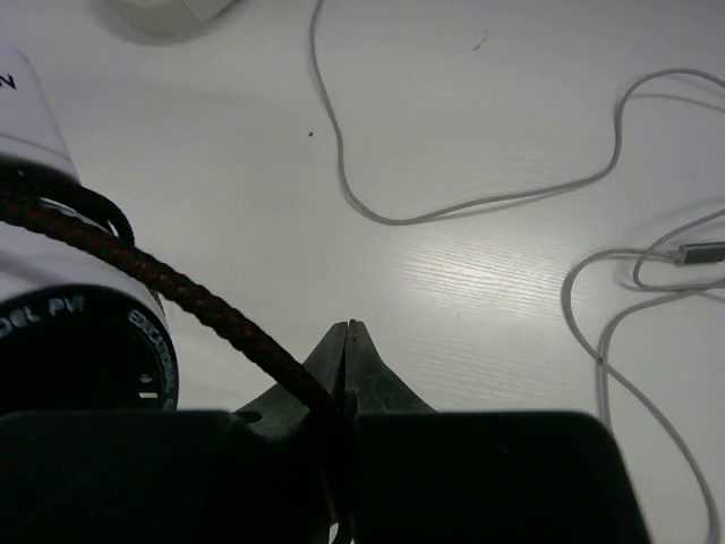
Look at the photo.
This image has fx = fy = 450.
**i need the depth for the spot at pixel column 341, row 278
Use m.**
Close to 0.389 m.

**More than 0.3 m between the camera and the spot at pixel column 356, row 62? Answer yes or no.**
Yes.

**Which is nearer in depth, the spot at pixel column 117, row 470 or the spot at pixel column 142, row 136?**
The nearer one is the spot at pixel column 117, row 470.

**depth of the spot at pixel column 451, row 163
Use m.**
About 0.408 m from the camera.

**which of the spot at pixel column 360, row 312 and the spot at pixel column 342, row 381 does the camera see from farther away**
The spot at pixel column 360, row 312.

